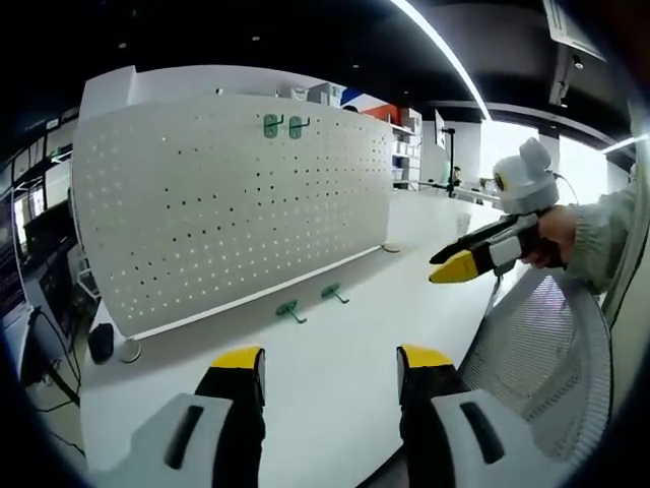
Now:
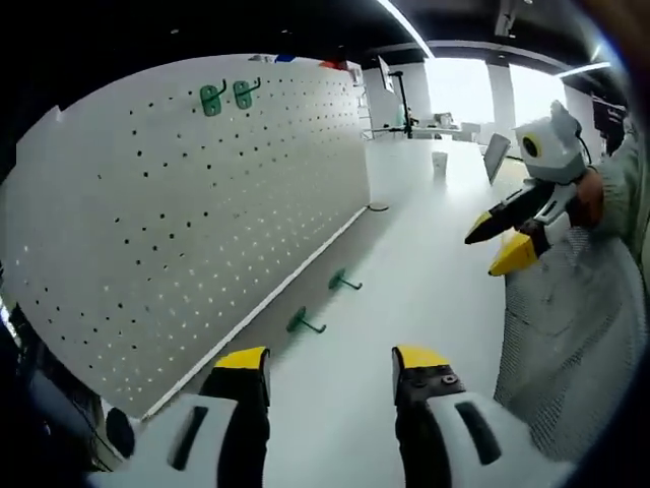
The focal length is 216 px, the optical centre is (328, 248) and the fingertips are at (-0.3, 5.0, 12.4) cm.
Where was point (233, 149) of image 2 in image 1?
[278, 167]
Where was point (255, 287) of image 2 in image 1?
[263, 275]
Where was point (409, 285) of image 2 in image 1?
[388, 310]
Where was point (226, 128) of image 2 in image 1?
[278, 150]
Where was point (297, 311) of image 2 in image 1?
[289, 302]
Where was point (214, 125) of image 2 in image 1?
[269, 145]
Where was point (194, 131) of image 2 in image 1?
[253, 145]
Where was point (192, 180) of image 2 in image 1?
[240, 181]
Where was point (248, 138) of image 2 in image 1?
[292, 162]
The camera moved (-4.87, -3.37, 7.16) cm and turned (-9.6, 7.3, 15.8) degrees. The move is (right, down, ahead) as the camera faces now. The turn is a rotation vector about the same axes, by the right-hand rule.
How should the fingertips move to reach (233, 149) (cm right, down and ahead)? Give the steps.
Same point in image 1: (278, 167)
Lens distortion: too large to triangulate
Estimated depth ≈ 23.8 cm
Right of the camera ≈ -12.4 cm
Down from the camera ≈ -12.8 cm
Offset = (right, down, depth) - fingertips = (-12.4, -12.8, 23.8) - (-0.3, 5.0, 12.4) = (-12.1, -17.8, 11.4) cm
Between the fingers? no
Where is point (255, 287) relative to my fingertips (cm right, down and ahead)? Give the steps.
Same point in image 1: (263, 275)
Lens distortion: small
With the camera's turn undone = (263, 275) rotated by (9.6, -7.3, -15.8) degrees = (238, 261)
Disparity in y = 261 - 287 = -26 px
Pixels from centre = 261 - 248 = 13 px
Depth = (focal length * move down - pixels from centre * move ahead) / disparity = (216 * (-3.37) - 13 * 7.16) / (-26) = (-727.92 - 93.08) / (-26) = -821 / (-26) = 31.6 cm
Right of the camera ≈ -11.3 cm
Down from the camera ≈ 5.9 cm
Offset = (right, down, depth) - fingertips = (-11.3, 5.9, 31.6) - (-0.3, 5.0, 12.4) = (-11.0, 0.9, 19.2) cm
Between the fingers? no
